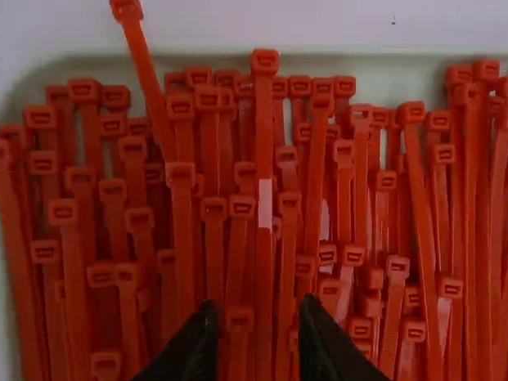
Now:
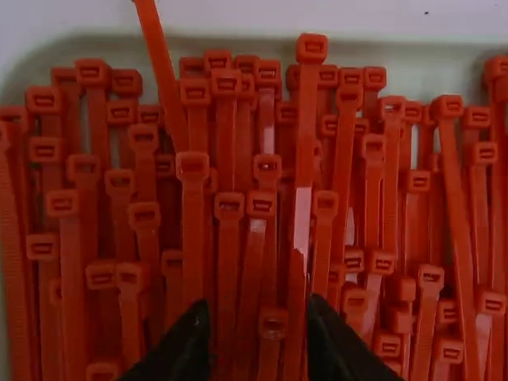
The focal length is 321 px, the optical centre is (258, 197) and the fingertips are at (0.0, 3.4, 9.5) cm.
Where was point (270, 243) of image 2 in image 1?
[250, 241]
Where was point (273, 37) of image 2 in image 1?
[246, 52]
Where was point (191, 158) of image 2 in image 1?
[179, 168]
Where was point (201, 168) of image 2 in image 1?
[188, 176]
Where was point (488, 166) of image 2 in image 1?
[448, 166]
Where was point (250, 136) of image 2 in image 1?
[231, 144]
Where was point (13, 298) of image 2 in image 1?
[21, 299]
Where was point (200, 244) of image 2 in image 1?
[190, 243]
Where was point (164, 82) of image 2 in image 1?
[152, 98]
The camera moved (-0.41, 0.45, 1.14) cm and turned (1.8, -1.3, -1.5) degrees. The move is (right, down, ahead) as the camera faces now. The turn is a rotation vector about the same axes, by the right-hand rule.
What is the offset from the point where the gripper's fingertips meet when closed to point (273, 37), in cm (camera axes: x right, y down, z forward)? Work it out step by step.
In image 1: (246, 52)
Lens distortion: small
Without the rotation = (246, 52) rotated by (-1.8, 1.3, 1.5) degrees = (257, 64)
Disparity in y = 64 − 37 = 27 px
Pixels from centre = 64 − 197 = -133 px
Depth = (focal length × move down − pixels from centre × move ahead) ÷ disparity = (321 × 0.45 − (-133) × 1.14) ÷ 27 = (144.45 − (-151.62)) ÷ 27 = 296.07 ÷ 27 = 11.0 cm
Right of the camera = (x − centre x) × depth ÷ focal length = (273 − 258) × 11.0 ÷ 321 = 0.5 cm
Down from the camera = (y − centre y) × depth ÷ focal length = (37 − 197) × 11.0 ÷ 321 = -5.5 cm
Offset = (right, down, depth) − fingertips = (0.5, -5.5, 11.0) − (0.0, 3.4, 9.5) = (0.5, -8.9, 1.5) cm
If I closed now, would that point be between the fingertips? no
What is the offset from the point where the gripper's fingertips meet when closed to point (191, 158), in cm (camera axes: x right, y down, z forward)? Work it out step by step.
In image 1: (179, 168)
Lens distortion: small
Without the rotation = (179, 168) rotated by (-1.8, 1.3, 1.5) degrees = (188, 176)
Disparity in y = 176 − 158 = 18 px
Pixels from centre = 176 − 197 = -21 px
Depth = (focal length × move down − pixels from centre × move ahead) ÷ disparity = (321 × 0.45 − (-21) × 1.14) ÷ 18 = (144.45 − (-23.94)) ÷ 18 = 168.39 ÷ 18 = 9.4 cm
Right of the camera = (x − centre x) × depth ÷ focal length = (191 − 258) × 9.4 ÷ 321 = -2.0 cm
Down from the camera = (y − centre y) × depth ÷ focal length = (158 − 197) × 9.4 ÷ 321 = -1.1 cm
Offset = (right, down, depth) − fingertips = (-2.0, -1.1, 9.4) − (0.0, 3.4, 9.5) = (-2.0, -4.5, -0.1) cm
If I closed now, would that point be between the fingertips? no
